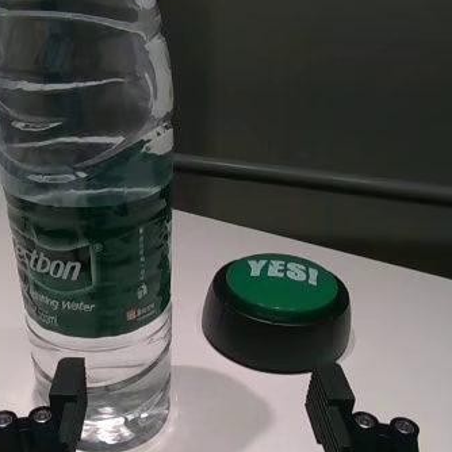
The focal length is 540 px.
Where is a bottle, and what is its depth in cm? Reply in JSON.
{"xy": [80, 72], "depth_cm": 16.1}
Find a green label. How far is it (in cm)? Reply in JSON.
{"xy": [95, 268], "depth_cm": 19.5}
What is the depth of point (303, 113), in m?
0.815
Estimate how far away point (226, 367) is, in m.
0.314
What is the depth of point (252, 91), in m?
0.836
